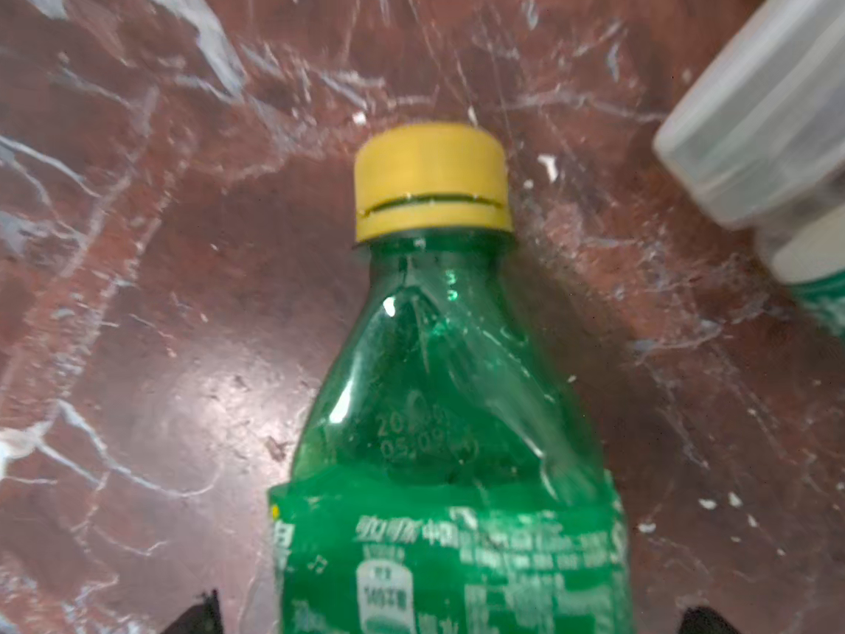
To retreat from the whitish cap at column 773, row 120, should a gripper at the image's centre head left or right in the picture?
Left.

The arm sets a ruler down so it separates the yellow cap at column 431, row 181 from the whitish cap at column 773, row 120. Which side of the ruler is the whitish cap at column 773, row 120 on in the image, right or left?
Right.

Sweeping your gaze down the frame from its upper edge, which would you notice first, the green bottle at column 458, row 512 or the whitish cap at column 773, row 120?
The whitish cap.

